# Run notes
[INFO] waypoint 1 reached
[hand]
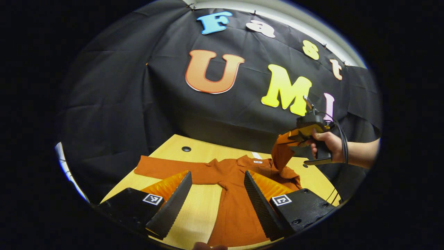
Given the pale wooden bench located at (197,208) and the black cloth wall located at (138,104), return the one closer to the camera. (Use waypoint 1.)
the pale wooden bench
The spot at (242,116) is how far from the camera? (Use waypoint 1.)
around 60.5 cm
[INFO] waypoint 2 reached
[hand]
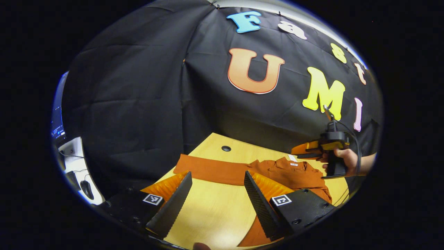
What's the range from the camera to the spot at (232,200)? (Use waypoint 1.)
around 30.3 cm
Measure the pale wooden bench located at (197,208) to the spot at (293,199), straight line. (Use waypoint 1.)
around 32.0 cm
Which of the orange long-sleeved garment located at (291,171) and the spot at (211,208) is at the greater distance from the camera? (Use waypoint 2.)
the orange long-sleeved garment located at (291,171)
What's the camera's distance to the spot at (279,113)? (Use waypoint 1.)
around 59.3 cm
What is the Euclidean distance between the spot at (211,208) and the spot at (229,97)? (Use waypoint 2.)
around 56.6 cm
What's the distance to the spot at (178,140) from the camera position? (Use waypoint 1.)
around 65.3 cm
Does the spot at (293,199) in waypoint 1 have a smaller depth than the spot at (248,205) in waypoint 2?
yes
